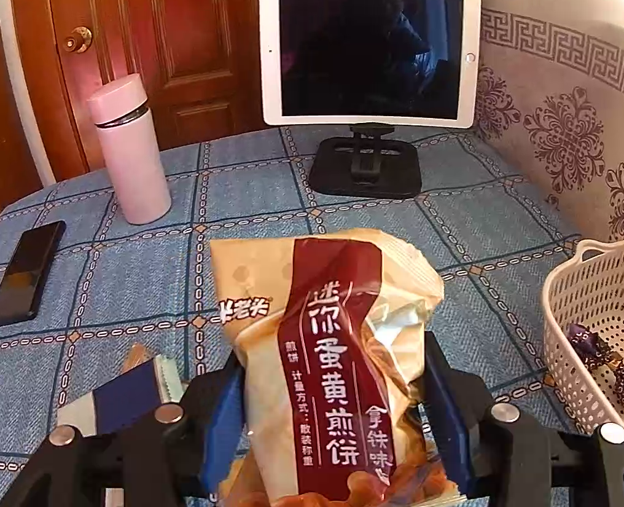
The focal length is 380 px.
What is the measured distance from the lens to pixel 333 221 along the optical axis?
0.399 m

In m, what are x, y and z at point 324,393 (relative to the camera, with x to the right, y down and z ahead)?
(0.003, 0.035, 0.091)

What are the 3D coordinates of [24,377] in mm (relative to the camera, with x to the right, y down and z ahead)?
(-262, 112, 254)

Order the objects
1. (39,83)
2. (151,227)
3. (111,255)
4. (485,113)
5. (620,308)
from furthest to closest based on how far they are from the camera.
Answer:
(39,83), (485,113), (151,227), (111,255), (620,308)

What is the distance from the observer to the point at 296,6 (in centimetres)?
33.3

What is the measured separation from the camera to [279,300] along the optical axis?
104mm

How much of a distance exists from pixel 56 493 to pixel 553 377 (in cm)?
29.0

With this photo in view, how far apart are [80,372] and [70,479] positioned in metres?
0.262

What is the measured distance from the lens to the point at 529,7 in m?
0.335

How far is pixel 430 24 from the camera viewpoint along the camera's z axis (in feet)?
1.094

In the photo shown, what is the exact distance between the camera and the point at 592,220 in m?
0.360

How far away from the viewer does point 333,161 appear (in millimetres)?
488

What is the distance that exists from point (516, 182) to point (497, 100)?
5.05 inches

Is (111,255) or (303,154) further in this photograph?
(303,154)

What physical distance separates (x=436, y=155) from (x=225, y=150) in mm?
309

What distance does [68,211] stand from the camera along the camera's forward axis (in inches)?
17.80

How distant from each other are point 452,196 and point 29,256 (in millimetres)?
526

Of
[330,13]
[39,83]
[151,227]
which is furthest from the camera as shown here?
[39,83]

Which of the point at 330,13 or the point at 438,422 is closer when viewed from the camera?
the point at 438,422

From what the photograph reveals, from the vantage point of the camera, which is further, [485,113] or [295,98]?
[485,113]

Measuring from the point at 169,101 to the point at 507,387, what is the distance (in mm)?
994

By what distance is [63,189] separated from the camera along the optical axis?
49.2 centimetres

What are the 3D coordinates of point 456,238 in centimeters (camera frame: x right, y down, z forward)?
(14.9, -1.6, 36.9)
